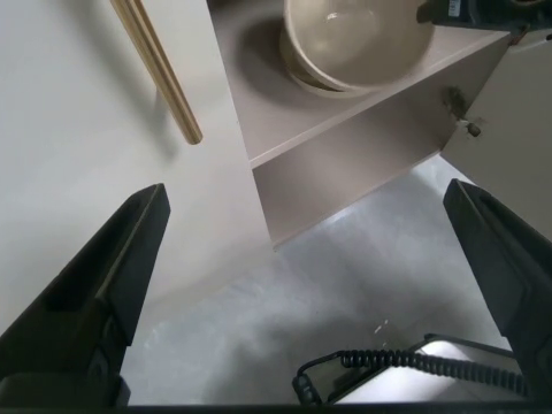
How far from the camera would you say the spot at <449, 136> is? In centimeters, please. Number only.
65.9
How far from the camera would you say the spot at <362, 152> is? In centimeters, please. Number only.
70.5
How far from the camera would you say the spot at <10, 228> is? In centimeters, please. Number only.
26.7
